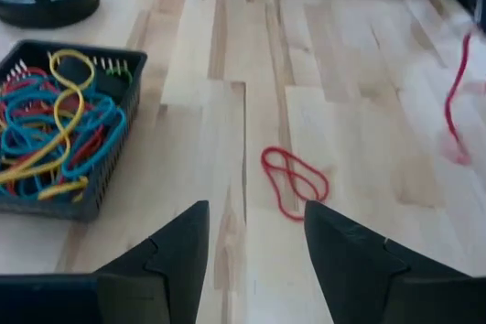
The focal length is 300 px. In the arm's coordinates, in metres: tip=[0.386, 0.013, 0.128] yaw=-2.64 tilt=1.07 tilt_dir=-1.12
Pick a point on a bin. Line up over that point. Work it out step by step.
Bin: pixel (37, 132)
Spot straight below the gripper: (233, 304)
Offset right in the picture ≈ -0.141 m
Offset up in the picture ≈ 0.092 m
Picture right, in the arm's axes = (cos(yaw), sin(yaw)) = (cos(-2.64), sin(-2.64)) = (-0.877, -0.481)
Picture up, in the arm's axes = (-sin(yaw), cos(yaw)) = (0.481, -0.877)
Move = offset right · picture right + offset up · picture up = -0.141 · (-0.877, -0.481) + 0.092 · (0.481, -0.877) = (0.168, -0.013) m
New position = tip + move = (0.386, 0.013) + (0.168, -0.013) = (0.554, 0.000) m
Distance to move = √(0.168² + (-0.013)²) = 0.169 m
Lined up before the move (within 0.02 m)? 0.169 ≥ 0.02, so no
